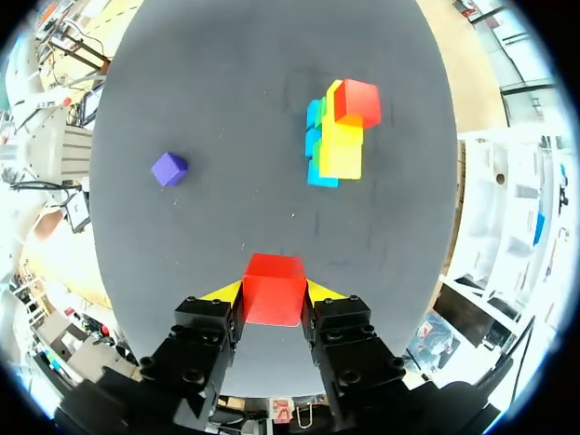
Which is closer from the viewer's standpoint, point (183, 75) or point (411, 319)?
point (183, 75)

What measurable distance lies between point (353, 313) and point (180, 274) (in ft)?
0.857

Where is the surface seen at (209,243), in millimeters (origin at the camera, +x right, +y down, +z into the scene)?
(-106, 35, 245)

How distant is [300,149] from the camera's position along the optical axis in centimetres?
23.3

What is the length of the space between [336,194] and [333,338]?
203 millimetres

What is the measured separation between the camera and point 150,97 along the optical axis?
0.193 m

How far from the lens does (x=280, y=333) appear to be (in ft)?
0.947

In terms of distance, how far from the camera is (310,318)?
3.39 inches

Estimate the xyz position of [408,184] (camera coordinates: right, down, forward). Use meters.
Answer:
(0.179, -0.048, 0.256)

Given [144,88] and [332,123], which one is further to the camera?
[144,88]

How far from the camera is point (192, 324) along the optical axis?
6.8 centimetres

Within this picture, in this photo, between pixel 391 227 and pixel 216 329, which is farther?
pixel 391 227

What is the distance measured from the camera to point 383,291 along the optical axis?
0.290 m

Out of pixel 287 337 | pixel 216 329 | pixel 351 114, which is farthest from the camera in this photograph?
pixel 287 337

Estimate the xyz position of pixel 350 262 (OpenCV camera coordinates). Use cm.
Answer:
(8.8, 6.5, 27.1)

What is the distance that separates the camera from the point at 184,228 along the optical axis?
0.238m

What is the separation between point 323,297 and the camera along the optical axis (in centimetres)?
9.1

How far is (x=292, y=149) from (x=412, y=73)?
0.269 m

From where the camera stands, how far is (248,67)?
0.204m

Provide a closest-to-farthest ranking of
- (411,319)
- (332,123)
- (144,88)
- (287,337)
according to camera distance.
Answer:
1. (332,123)
2. (144,88)
3. (287,337)
4. (411,319)

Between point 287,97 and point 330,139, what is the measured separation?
11.6 centimetres

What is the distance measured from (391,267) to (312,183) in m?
0.188

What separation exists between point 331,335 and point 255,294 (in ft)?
0.157
